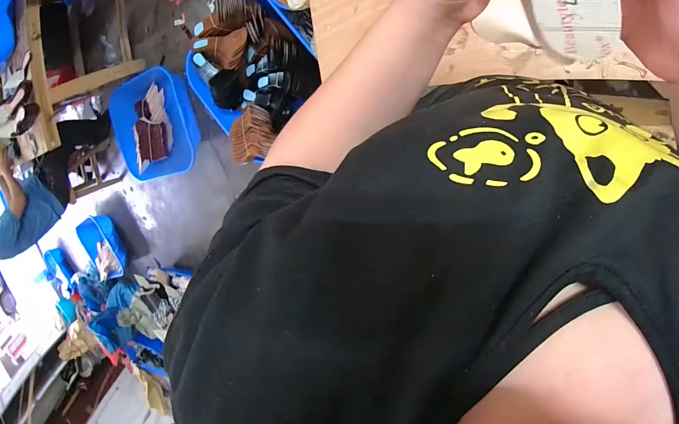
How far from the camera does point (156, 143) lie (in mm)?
1816

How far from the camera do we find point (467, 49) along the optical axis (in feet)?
1.721

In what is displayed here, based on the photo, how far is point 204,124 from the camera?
69.93 inches

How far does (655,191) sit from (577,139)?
0.057 m

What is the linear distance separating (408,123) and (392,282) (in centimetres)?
11.1

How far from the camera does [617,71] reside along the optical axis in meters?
0.450

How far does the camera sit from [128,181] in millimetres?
2313

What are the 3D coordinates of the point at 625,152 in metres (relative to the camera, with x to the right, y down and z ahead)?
(0.158, -0.033, 0.153)

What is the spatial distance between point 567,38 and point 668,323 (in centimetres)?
19.7

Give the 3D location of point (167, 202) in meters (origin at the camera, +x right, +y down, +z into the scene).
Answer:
(-1.186, -0.046, 2.257)

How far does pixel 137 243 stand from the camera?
273.0 centimetres

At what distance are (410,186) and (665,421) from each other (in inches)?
7.01

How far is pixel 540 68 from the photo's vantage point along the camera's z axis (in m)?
0.500

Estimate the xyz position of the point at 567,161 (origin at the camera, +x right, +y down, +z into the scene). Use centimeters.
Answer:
(12.2, -2.7, 16.5)

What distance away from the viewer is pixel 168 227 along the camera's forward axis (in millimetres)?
2415

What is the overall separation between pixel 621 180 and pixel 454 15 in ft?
0.506

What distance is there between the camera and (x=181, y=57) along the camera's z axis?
1.615 m

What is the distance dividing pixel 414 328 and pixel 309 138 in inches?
7.84
